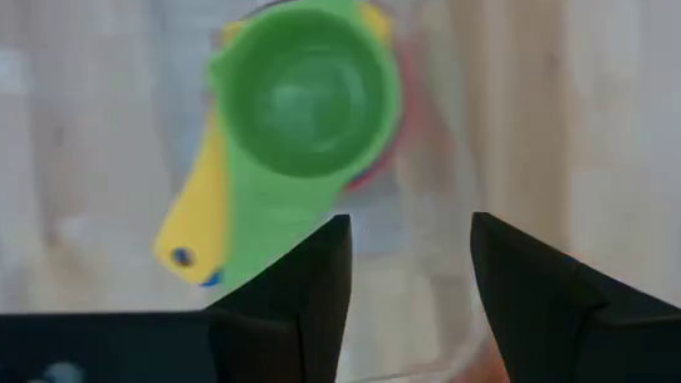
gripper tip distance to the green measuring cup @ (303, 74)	3.6 inches.
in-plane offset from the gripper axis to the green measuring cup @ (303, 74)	1.6 inches left; 1.2 inches up.
